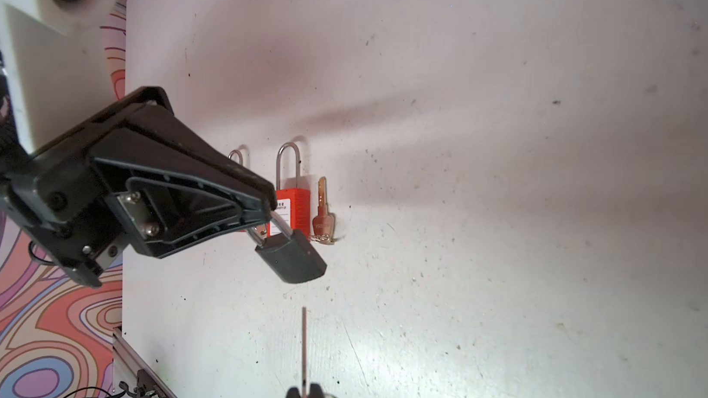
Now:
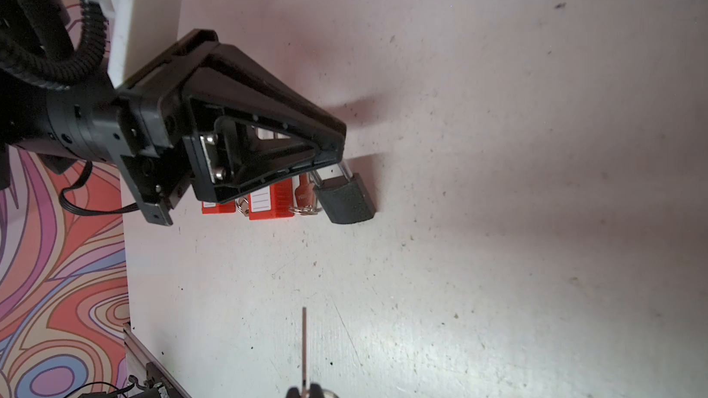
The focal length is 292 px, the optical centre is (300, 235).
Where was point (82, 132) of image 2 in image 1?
moved
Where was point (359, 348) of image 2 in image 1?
[366, 370]
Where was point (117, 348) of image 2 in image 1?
[105, 352]
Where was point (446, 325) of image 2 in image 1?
[449, 355]
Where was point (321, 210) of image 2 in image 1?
[336, 240]
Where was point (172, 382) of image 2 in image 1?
[165, 391]
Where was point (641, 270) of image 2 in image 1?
[613, 322]
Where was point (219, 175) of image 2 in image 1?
moved
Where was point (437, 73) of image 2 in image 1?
[452, 138]
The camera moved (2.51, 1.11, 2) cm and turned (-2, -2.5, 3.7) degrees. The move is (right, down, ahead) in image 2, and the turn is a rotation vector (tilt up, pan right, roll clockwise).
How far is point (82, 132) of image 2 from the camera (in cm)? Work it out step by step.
Same point in image 1: it moved, so can't triangulate
Estimated depth: about 16.1 cm
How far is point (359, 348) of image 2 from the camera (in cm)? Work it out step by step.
Same point in image 1: (366, 370)
Lens distortion: small, but non-square pixels can throw off triangulation
Estimated depth: about 20.2 cm
